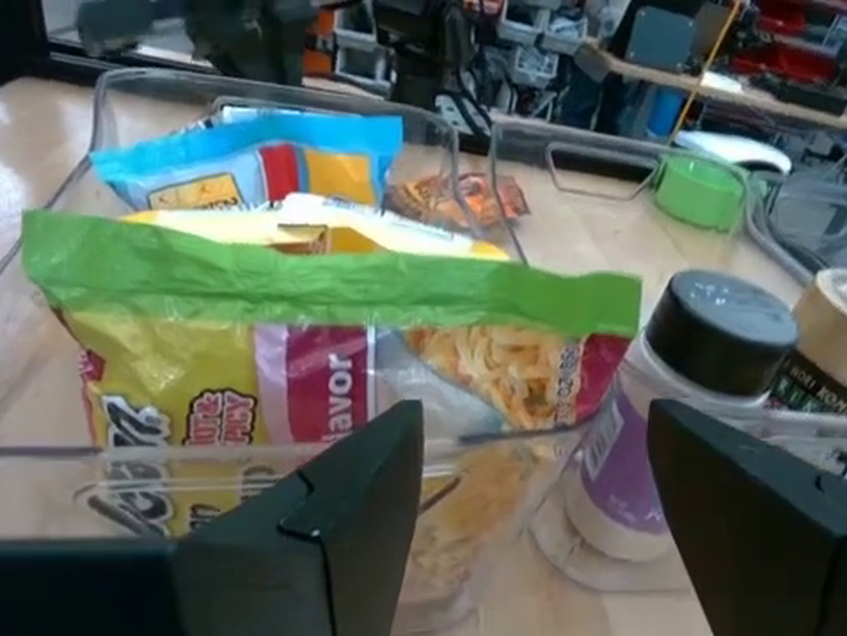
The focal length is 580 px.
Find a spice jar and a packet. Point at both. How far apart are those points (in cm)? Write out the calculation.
Spice jar: at (714, 343), depth ≈ 17.6 cm
Packet: at (240, 162), depth ≈ 24.0 cm
Difference in the image plane ≈ 18.7 cm
Depth difference = 24.0 − 17.6 = 6.4 cm
Distance = √(difference in the image plane² + depth difference²) = √(18.7² + 6.4²) = 19.8 cm
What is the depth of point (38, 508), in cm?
11.0
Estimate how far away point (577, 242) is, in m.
0.49
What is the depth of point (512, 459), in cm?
13.7
